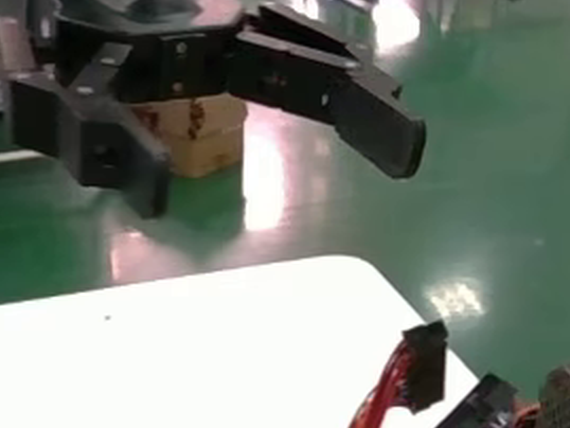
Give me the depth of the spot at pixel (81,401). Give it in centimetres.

89.8 centimetres

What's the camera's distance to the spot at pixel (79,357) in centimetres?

96.8 centimetres

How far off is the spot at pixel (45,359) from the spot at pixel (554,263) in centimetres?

172.3 centimetres

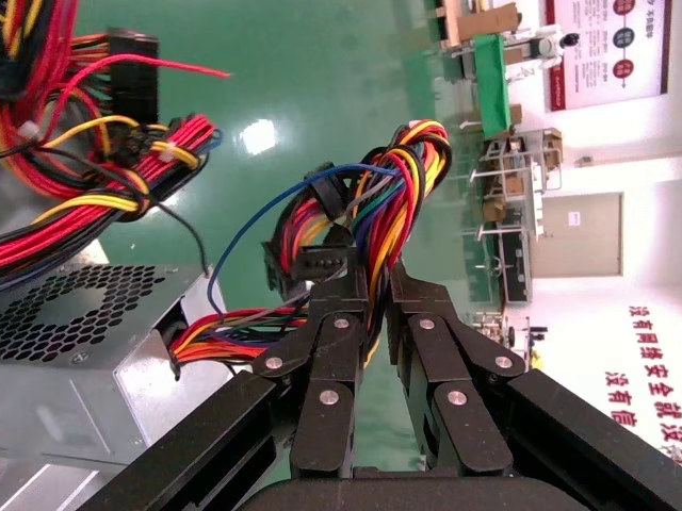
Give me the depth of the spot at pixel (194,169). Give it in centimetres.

21.2 centimetres

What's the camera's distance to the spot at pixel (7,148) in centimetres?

14.7 centimetres

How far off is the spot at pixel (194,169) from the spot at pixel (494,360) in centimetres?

16.2 centimetres

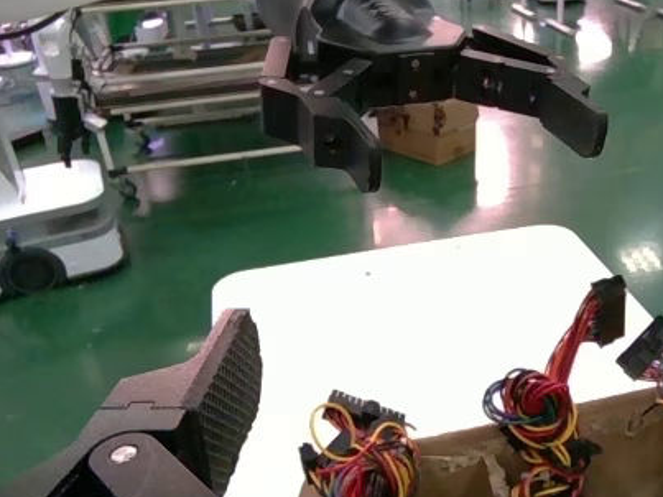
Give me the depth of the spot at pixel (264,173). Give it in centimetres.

302.2 centimetres

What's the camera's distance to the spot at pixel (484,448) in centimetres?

39.7 centimetres

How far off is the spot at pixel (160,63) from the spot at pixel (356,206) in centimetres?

122.0 centimetres

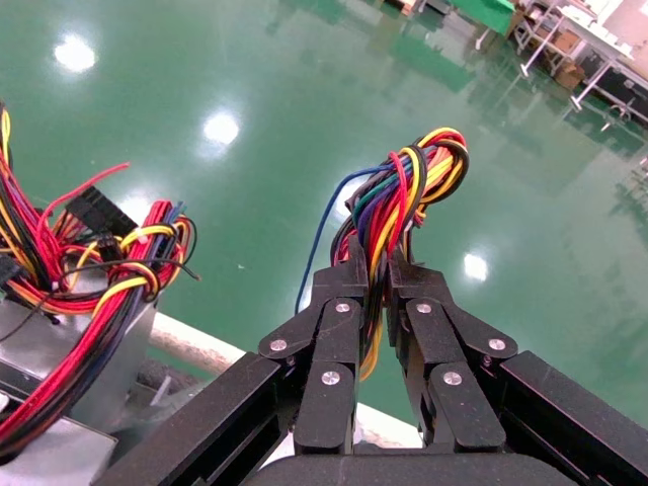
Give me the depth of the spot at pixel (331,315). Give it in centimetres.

11.1 centimetres

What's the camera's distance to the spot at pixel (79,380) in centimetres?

20.4 centimetres

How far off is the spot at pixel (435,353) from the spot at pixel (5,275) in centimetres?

20.4 centimetres

